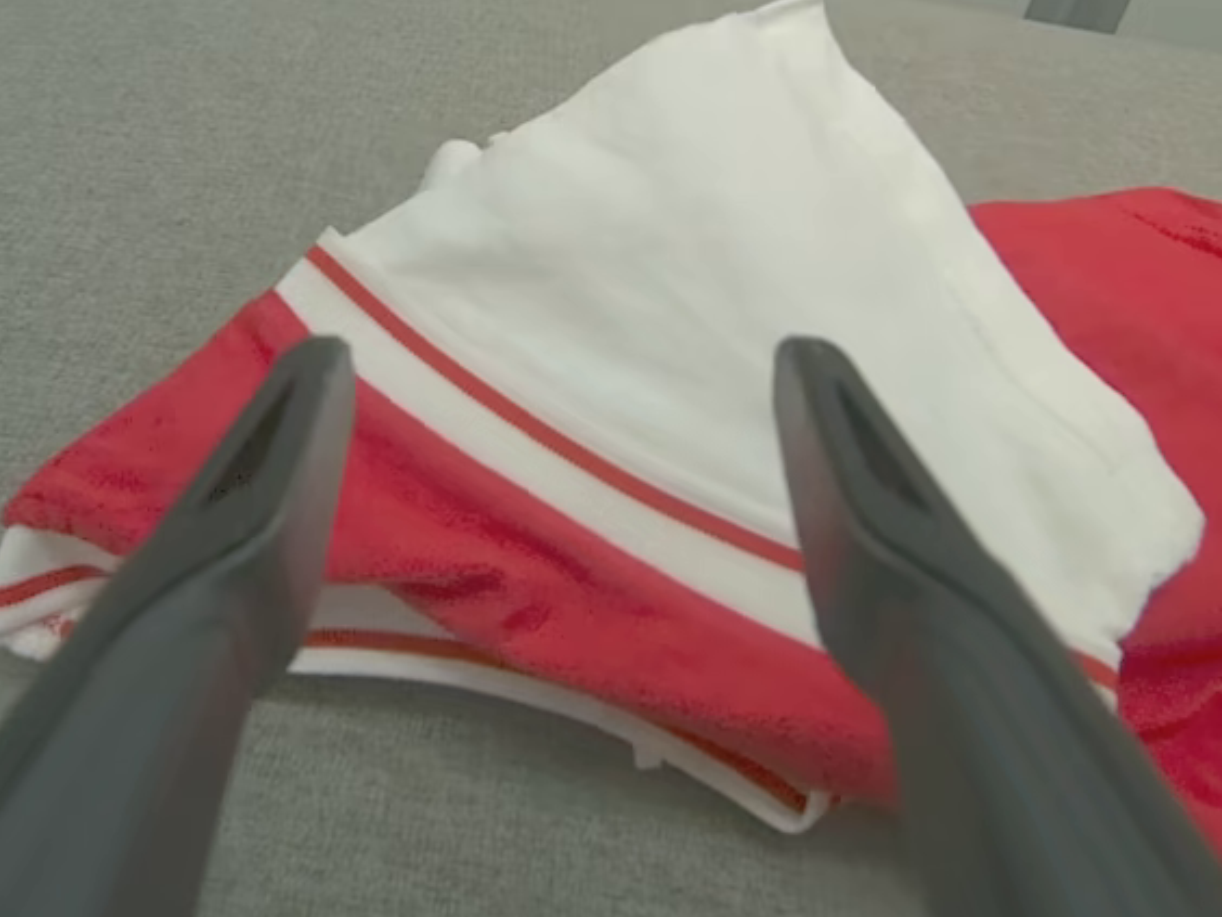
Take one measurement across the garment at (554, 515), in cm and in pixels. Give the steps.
Actual span ≈ 13.7 cm
Edge pixels: (338, 234), (794, 827)
Span in the image = √((794 - 338)² + (827 - 234)²) = 748 px
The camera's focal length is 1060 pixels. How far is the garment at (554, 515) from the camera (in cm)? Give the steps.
Distance = focal length · actual span / span in the image = 1060 · 13.7 / 748 = 19.4 cm
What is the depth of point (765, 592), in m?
0.173
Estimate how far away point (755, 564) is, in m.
0.174
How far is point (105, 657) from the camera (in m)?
0.069
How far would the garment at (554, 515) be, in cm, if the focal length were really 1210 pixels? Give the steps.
Distance = focal length · actual span / span in the image = 1210 · 13.7 / 748 = 22.2 cm
